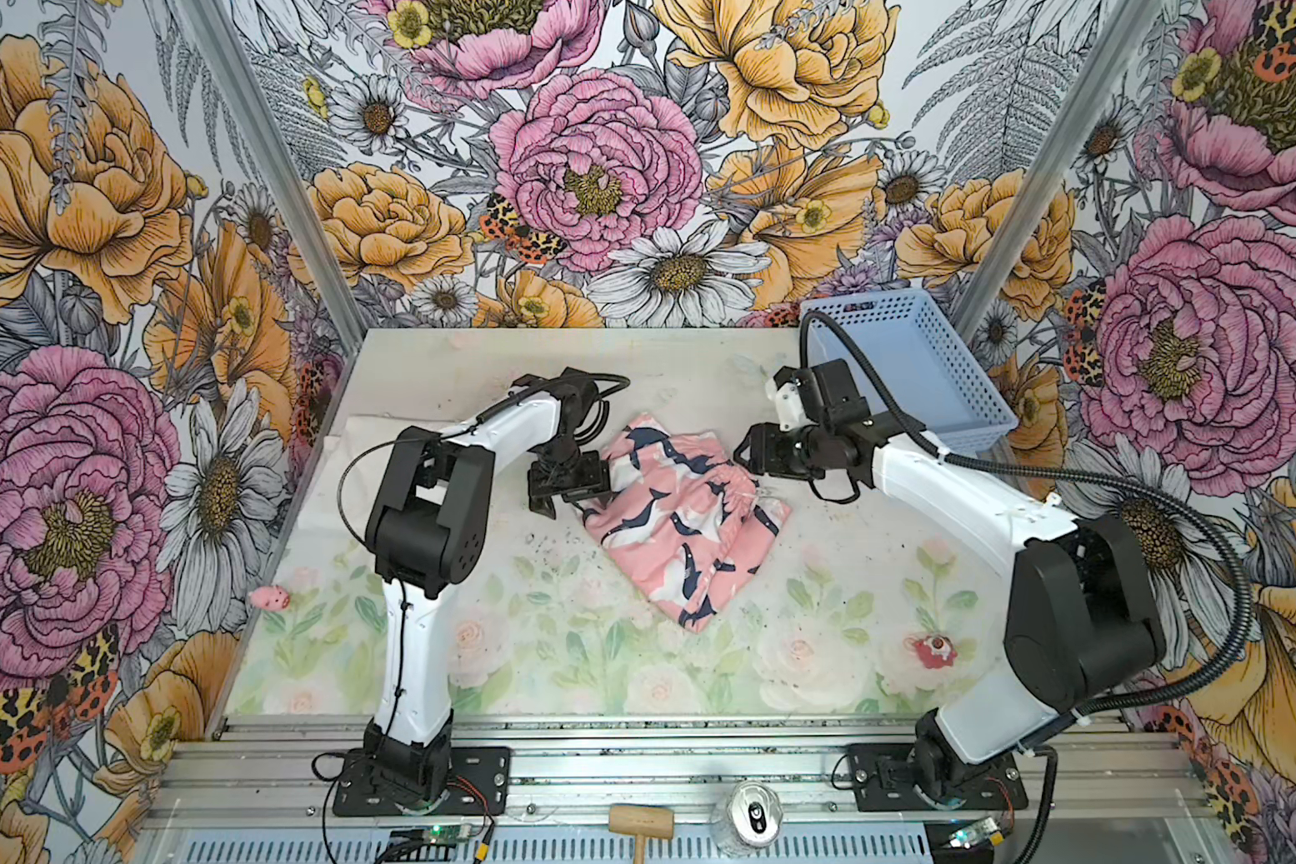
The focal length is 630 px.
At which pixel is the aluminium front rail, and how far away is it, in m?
(569, 776), 0.768 m
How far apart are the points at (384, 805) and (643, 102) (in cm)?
97.9
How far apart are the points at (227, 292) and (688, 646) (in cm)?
80.6
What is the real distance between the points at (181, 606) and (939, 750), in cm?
90.3
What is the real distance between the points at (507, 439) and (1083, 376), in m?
0.859
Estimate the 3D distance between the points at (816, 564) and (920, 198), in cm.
62.5
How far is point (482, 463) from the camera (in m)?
0.569
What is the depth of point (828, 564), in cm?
93.6
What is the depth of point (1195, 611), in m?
0.763
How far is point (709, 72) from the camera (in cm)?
90.4
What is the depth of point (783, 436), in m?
0.812
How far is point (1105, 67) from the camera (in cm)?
86.5
